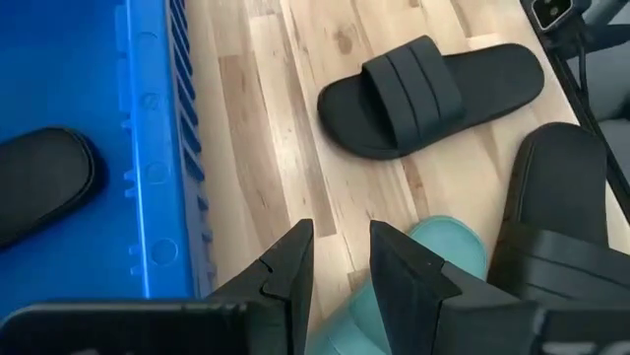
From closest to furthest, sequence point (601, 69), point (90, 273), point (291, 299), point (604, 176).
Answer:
point (291, 299) < point (90, 273) < point (604, 176) < point (601, 69)

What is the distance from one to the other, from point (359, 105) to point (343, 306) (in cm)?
21.0

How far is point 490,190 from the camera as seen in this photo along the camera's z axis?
36.0 cm

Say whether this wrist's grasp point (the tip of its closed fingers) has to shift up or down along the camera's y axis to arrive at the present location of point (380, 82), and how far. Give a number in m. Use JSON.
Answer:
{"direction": "up", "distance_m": 0.121}

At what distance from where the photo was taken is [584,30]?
380 mm

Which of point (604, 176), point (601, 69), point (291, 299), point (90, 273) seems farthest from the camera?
point (601, 69)

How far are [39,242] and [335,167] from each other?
0.285 metres

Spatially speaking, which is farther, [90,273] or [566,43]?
[566,43]

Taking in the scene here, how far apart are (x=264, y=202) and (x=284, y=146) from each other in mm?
67

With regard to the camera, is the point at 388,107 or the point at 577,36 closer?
the point at 388,107

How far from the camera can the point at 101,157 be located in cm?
30.9

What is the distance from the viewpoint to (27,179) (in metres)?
0.279

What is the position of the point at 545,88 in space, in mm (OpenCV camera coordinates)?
(289, -116, 398)

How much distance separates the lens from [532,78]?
379 mm

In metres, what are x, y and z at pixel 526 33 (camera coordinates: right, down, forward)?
(0.278, -0.196, 0.419)

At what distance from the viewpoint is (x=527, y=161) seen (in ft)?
1.131

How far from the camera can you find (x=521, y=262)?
291 mm

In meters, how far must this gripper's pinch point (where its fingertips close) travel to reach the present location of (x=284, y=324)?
0.057

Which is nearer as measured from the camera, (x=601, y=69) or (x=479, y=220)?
(x=479, y=220)

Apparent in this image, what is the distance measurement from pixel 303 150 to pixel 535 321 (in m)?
0.321

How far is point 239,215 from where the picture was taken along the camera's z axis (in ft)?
1.068

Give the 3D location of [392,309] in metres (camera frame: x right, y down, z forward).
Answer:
(0.020, 0.034, 0.084)

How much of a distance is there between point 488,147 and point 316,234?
229 mm

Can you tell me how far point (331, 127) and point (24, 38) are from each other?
342 millimetres

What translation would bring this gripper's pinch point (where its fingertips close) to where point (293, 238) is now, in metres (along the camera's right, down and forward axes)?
(-0.017, -0.003, -0.022)

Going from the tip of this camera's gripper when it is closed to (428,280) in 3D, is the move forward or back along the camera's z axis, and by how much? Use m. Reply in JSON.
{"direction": "back", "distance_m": 0.044}

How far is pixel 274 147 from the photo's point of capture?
350 mm
